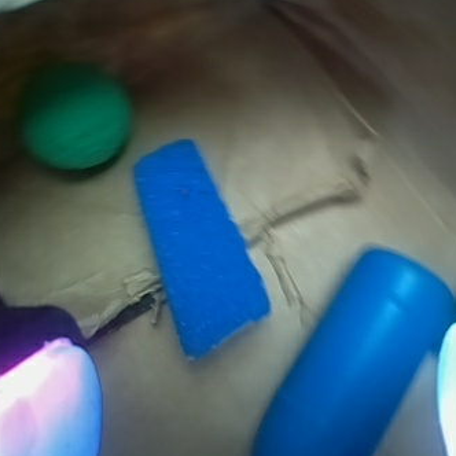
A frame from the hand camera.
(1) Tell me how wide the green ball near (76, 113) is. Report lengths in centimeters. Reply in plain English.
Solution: The estimated width of the green ball near (76, 113) is 3.8 centimeters.
